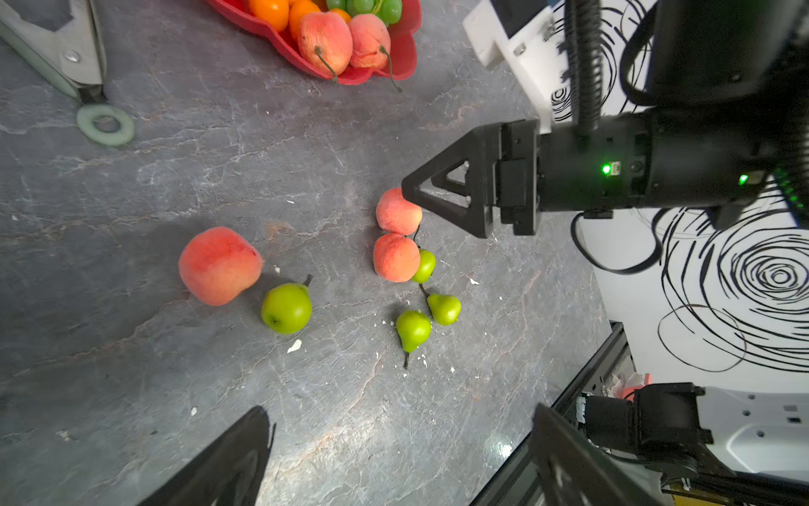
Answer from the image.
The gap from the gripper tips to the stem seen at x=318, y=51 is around 24.7 cm.
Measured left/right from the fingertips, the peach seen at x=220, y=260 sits 9.9 cm to the left.
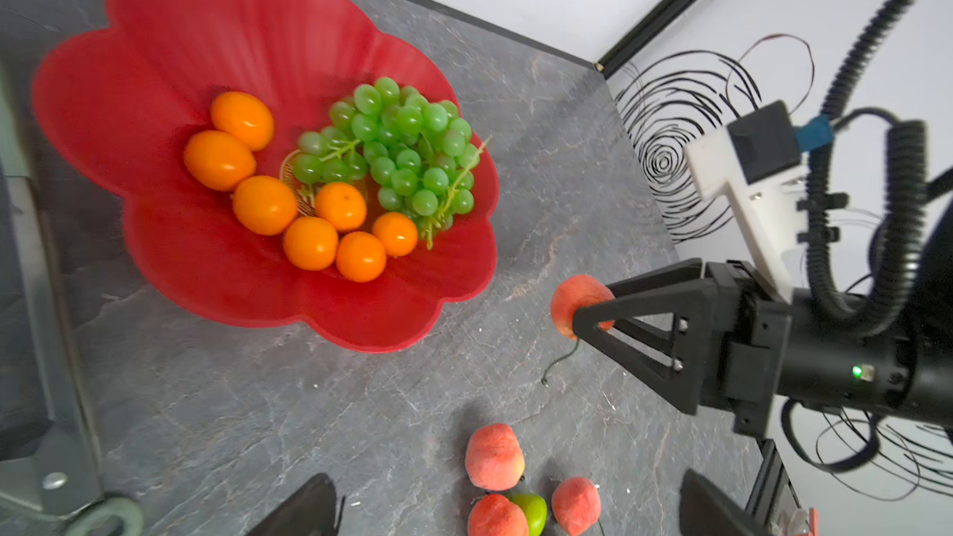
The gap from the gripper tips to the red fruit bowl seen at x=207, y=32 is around 29.7 cm.
